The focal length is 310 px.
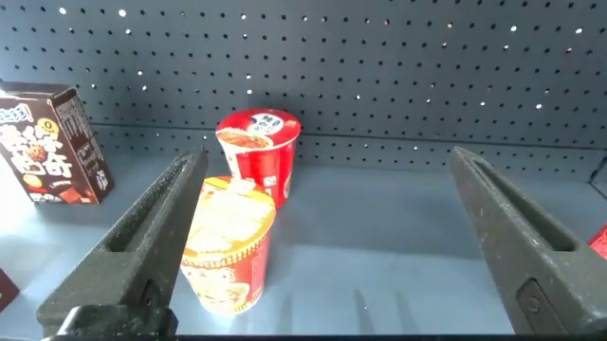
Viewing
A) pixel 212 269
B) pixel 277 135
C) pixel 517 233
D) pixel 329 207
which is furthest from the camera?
pixel 329 207

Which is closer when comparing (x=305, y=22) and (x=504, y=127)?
(x=305, y=22)

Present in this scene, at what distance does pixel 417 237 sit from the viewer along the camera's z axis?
385 mm

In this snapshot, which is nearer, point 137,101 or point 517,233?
point 517,233

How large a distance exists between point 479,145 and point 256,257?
379mm

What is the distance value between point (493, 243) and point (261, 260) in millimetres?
205

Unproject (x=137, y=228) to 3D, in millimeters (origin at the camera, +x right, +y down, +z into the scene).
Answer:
(-44, 15, 82)

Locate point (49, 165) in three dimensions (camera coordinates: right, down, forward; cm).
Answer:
(-30.4, -1.0, 36.7)

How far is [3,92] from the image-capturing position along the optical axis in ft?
1.06

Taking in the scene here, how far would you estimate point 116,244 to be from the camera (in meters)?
0.08

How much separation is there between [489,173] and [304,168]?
0.39 meters

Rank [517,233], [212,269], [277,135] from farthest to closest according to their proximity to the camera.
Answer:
[277,135]
[212,269]
[517,233]

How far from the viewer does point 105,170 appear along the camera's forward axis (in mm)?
411

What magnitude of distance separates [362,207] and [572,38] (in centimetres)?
32.5

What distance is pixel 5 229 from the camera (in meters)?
0.36

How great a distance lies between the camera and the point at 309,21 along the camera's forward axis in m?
0.37

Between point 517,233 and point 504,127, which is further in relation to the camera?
point 504,127

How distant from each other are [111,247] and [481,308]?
34.9cm

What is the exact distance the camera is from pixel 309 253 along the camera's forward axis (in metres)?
0.36

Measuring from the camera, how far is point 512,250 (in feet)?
0.27

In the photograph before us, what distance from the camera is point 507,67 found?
0.39 m

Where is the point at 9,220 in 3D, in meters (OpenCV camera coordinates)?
(-0.363, 0.058, 0.377)

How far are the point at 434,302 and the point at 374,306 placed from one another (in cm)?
6.4
